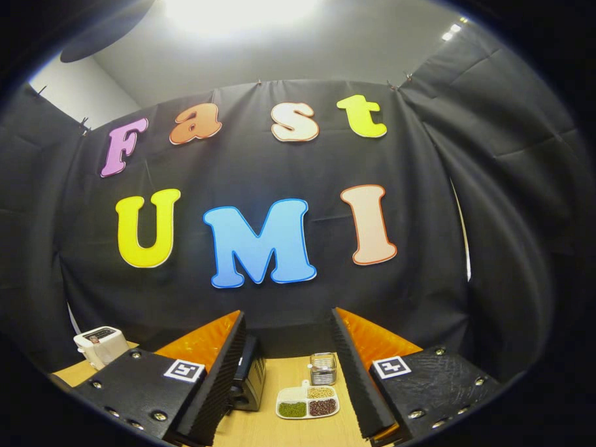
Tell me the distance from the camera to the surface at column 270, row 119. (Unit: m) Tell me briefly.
Roughly 0.709 m from the viewpoint.
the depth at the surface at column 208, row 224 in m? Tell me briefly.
Approximately 0.632 m.
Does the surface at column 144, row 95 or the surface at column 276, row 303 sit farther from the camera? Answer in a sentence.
The farther one is the surface at column 144, row 95.
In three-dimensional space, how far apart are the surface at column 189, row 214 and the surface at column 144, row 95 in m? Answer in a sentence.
That's roughly 2.095 m.
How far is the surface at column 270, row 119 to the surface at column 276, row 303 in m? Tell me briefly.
About 0.748 m apart.
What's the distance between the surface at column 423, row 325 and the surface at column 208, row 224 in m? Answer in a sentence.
My estimate is 0.881 m.
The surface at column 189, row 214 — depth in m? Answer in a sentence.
The surface at column 189, row 214 sits about 0.632 m away.
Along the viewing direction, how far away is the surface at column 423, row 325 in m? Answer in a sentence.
It's about 0.596 m away.
